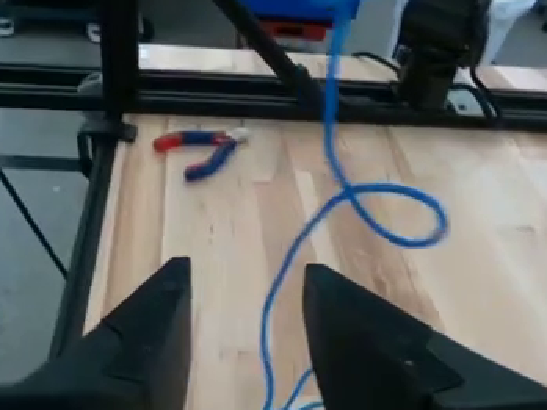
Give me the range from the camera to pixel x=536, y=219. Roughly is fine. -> Maybe 21 inches.
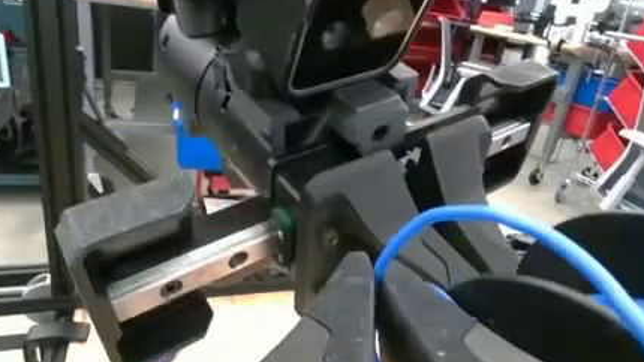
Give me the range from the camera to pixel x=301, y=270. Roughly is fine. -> Maybe 5 inches.
